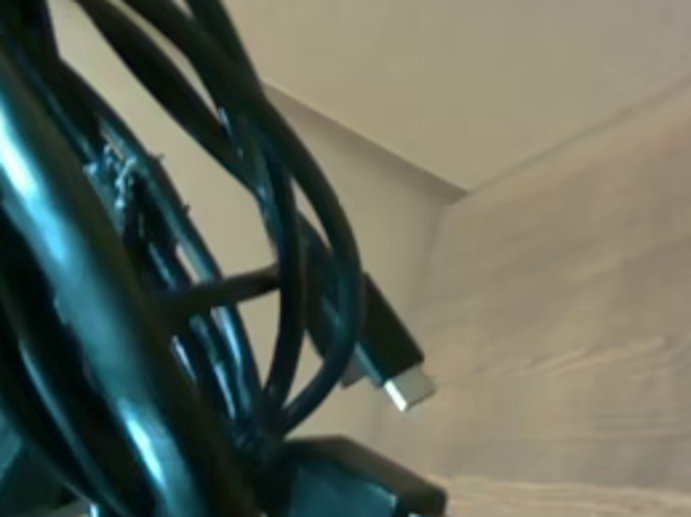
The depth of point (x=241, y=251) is 43 in.
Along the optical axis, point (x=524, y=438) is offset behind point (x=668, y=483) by 7 in.
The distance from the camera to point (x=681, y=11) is 29 in.
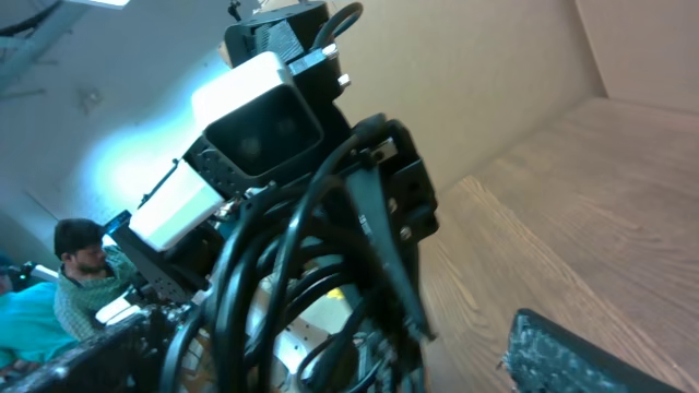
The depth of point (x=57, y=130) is 147 in.
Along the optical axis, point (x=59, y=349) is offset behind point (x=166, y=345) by 77 in.
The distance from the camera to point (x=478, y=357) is 22 in.
